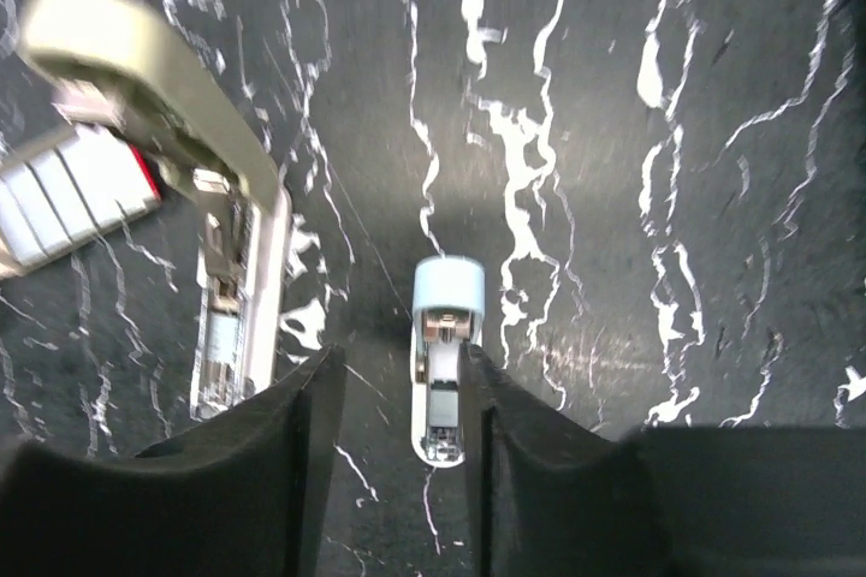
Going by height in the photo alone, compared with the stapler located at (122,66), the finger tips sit lower.
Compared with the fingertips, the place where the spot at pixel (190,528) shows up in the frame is lower.
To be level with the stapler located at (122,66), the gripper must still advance 2 cm.
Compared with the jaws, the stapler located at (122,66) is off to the left.
